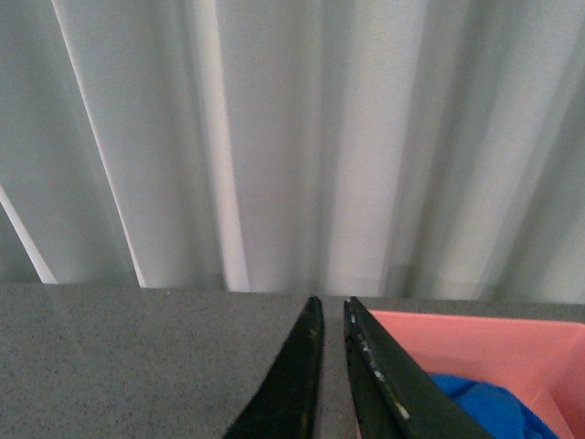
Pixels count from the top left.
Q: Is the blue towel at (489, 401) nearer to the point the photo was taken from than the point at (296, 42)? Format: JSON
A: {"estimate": true}
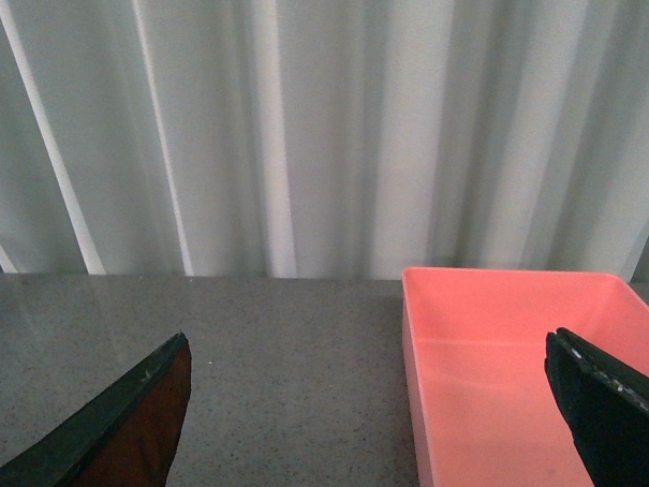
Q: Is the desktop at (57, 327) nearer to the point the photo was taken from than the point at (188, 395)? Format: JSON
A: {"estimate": false}
